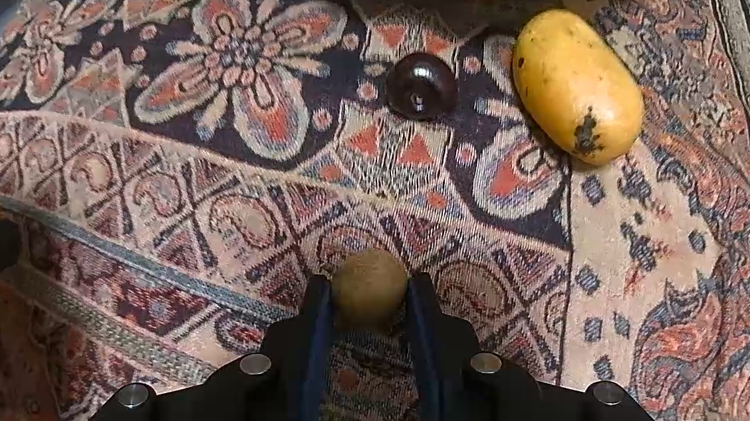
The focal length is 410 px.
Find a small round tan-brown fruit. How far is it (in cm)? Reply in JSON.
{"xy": [369, 286], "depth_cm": 10.9}
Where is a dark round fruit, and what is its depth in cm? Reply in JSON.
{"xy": [422, 87], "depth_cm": 15.0}
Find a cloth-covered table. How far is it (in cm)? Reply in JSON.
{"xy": [243, 67], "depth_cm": 17.3}
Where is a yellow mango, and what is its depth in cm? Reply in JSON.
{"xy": [576, 85], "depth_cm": 13.1}
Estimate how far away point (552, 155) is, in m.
0.155
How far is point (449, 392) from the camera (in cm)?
7.0
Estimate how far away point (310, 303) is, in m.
0.100
